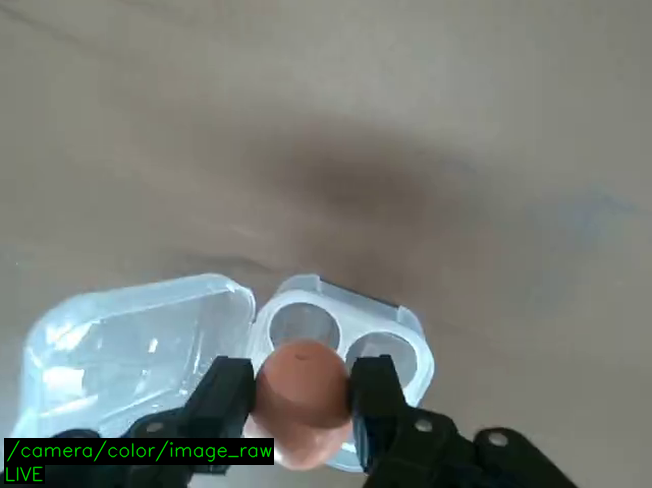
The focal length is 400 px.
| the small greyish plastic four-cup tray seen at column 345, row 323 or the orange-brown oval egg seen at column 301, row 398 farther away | The small greyish plastic four-cup tray. |
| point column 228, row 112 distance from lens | 0.217 metres. |
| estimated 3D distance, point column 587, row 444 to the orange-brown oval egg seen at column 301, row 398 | 0.240 metres. |
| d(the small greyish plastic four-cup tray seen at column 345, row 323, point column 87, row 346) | 0.121 metres. |
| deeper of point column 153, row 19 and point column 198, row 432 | Point column 153, row 19. |
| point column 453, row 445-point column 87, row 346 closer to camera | Point column 453, row 445. |
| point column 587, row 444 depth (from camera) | 0.261 metres. |
